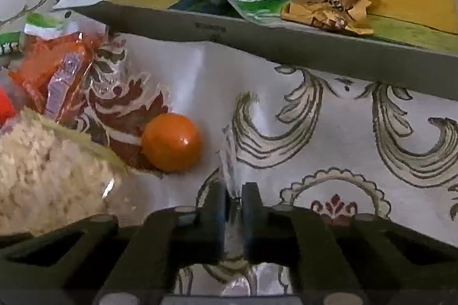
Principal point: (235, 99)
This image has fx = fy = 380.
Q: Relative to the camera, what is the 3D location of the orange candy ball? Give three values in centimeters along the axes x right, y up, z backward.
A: (-3.4, -2.4, -21.1)
